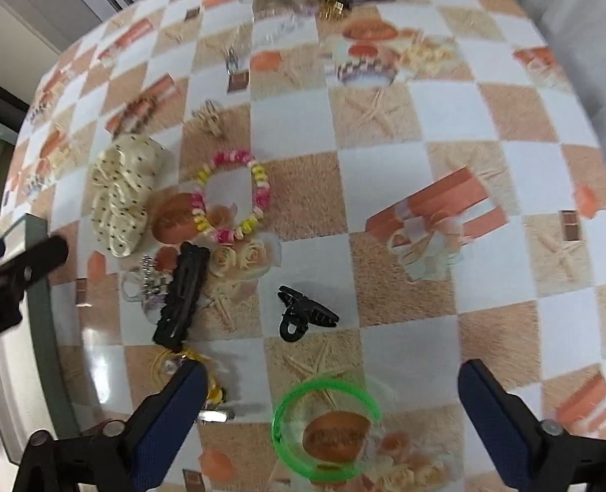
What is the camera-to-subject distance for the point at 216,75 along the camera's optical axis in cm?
26.3

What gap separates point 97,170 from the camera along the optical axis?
0.215 metres

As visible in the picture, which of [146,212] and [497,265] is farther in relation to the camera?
[146,212]

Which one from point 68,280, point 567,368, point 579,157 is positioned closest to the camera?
point 567,368

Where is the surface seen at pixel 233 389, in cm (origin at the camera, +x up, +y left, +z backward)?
(-10.2, 5.3, -20.2)

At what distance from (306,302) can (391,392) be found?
8.3cm

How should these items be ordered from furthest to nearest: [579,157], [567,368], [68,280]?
[68,280]
[579,157]
[567,368]

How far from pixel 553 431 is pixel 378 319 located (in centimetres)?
14.4

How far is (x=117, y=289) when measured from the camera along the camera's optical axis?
0.237m

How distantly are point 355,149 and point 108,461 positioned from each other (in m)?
0.228

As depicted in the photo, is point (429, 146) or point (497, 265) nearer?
point (497, 265)

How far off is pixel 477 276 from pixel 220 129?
0.231 m

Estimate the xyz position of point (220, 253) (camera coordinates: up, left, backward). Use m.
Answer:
(-0.004, 0.061, -0.224)

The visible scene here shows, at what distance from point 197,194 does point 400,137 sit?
0.160 metres

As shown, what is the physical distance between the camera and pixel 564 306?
168 mm

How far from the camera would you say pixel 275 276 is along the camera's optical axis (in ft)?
0.698

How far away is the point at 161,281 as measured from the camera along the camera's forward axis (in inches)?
9.02

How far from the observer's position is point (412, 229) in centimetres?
20.2

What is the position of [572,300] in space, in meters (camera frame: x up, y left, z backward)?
(-0.036, -0.205, -0.167)

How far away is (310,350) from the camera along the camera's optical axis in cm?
19.8

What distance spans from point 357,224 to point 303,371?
10.7 centimetres

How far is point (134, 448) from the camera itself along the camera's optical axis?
60 millimetres
